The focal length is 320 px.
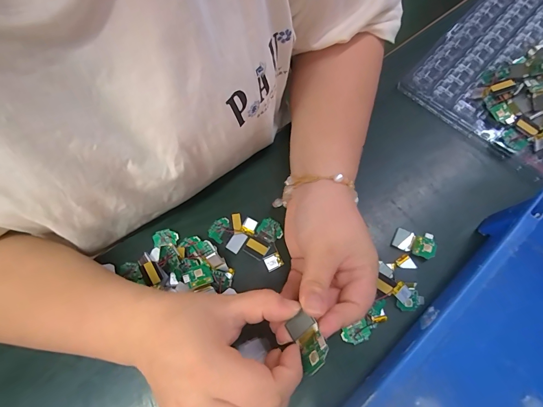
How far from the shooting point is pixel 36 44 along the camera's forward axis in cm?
17.9

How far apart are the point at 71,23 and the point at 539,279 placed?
41.9 centimetres

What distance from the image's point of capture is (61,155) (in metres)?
0.199

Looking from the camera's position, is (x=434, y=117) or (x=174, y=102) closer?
(x=174, y=102)

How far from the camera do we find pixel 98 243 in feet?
0.988

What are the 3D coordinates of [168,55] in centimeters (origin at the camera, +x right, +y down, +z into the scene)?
(-6.3, -9.0, 19.4)

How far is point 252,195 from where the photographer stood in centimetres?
33.3

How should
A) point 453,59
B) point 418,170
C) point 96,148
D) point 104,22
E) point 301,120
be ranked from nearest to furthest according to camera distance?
point 104,22 < point 96,148 < point 301,120 < point 418,170 < point 453,59

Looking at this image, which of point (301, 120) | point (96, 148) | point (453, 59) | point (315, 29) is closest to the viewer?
point (96, 148)

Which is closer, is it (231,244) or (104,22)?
(104,22)

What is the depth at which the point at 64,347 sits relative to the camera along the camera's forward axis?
0.240 meters

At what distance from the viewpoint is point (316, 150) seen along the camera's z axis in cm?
28.9

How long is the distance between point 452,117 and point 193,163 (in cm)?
29.1

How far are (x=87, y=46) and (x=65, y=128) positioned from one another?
0.052 m

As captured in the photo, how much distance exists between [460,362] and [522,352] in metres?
0.058

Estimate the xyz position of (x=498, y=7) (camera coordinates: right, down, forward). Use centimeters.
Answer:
(29.5, -25.5, 41.3)

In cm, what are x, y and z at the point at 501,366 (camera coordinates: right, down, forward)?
(19.8, 14.0, 27.3)

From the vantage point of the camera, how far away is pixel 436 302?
29.5 cm

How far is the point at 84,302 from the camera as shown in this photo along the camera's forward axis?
9.08 inches

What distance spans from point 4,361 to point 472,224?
1.558 ft

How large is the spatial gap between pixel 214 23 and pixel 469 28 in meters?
0.369

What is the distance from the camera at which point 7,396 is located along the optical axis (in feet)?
0.941
